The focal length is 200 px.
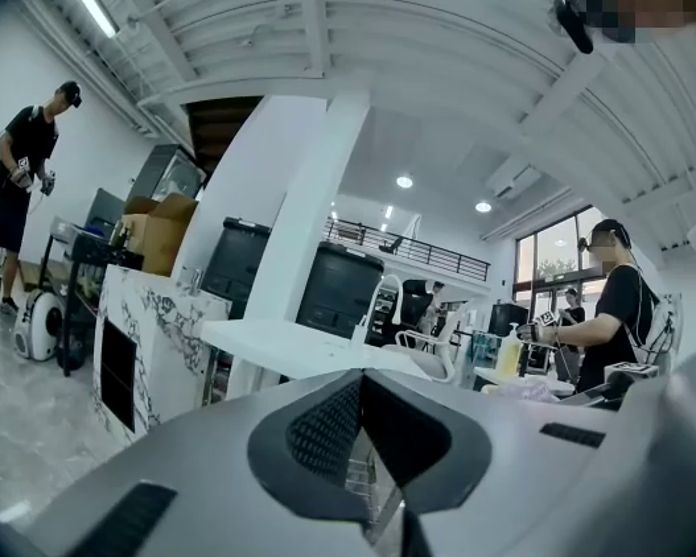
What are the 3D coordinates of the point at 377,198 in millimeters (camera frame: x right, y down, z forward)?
(929, -2602, 6119)

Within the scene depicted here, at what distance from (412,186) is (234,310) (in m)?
6.378

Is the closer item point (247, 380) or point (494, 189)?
point (247, 380)

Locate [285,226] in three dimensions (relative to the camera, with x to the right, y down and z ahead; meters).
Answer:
(-0.336, -0.279, 1.030)

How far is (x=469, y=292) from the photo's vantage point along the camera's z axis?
619.4 centimetres

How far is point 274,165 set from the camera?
148.2 centimetres

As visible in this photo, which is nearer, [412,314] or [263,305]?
[263,305]

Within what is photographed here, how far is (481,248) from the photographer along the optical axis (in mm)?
6293

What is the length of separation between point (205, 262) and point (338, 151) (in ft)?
4.144

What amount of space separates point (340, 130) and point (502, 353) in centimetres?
166.0

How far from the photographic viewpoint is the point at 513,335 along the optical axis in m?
0.827

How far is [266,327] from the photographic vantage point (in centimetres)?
78.7

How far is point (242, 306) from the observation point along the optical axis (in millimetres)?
1312

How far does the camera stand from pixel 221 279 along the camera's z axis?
1335mm

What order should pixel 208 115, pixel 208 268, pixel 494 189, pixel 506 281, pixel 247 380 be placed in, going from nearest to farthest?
pixel 247 380, pixel 208 268, pixel 208 115, pixel 494 189, pixel 506 281

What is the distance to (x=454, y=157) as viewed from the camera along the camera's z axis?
171.58 inches

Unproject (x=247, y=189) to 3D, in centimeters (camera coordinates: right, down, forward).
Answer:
(-81.6, -70.9, 143.4)

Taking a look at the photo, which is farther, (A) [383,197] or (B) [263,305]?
(A) [383,197]

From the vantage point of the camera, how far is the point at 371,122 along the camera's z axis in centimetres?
420.6

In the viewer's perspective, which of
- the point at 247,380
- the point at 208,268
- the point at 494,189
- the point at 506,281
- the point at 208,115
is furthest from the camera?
the point at 506,281

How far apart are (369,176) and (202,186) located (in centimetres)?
504.2

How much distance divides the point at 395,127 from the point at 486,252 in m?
5.277

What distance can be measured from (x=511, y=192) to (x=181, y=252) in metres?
6.994
